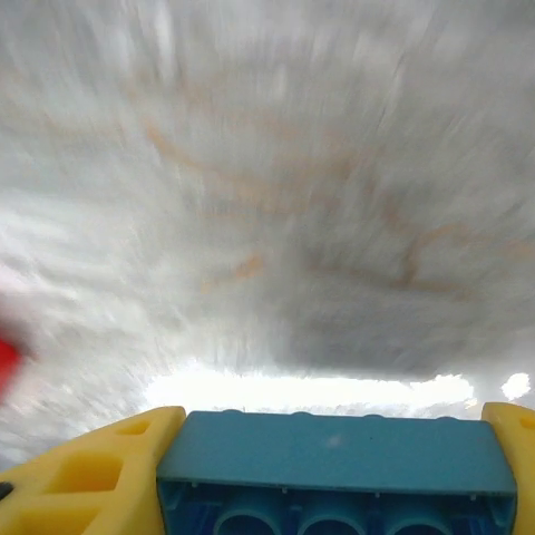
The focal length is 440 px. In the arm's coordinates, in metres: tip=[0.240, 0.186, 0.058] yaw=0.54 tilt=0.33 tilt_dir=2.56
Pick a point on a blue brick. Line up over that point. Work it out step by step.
Blue brick: pixel (337, 458)
Spot straight below the gripper: (331, 432)
Gap right in the picture ≈ 0.004 m
Gap up in the picture ≈ 0.008 m (measured parallel to the ground, though from here the point appears below the landing spot)
Picture right, in the arm's axes = (cos(yaw), sin(yaw)) = (cos(0.54), sin(0.54)) = (0.858, 0.514)
Picture up, in the arm's axes = (-sin(yaw), cos(yaw)) = (-0.514, 0.858)
Move = gap right × picture right + gap up × picture up = 0.004 × (0.858, 0.514) + 0.008 × (-0.514, 0.858) = (-0.001, 0.009) m
Goal = tip + move = (0.240, 0.186) + (-0.001, 0.009) = (0.239, 0.195) m
Length of the move = √((-0.001)² + 0.009²) = 0.009 m
Lined up already (within 0.02 m)? 0.009 < 0.02, so yes
